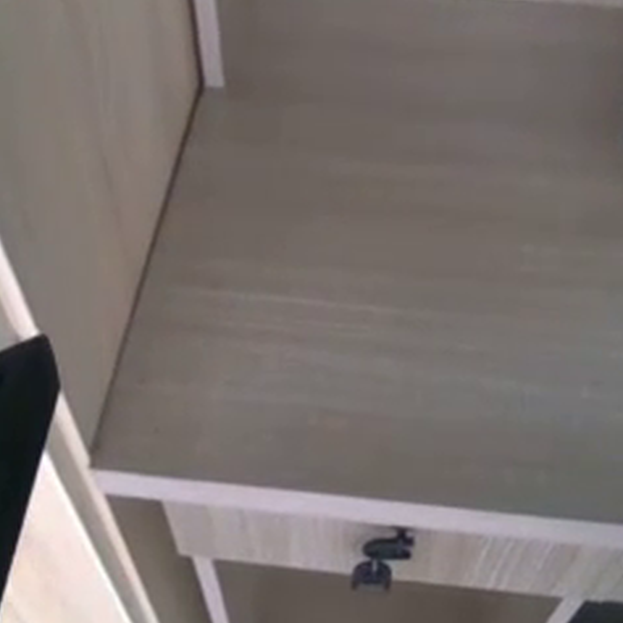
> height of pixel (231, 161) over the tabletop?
0.0 cm
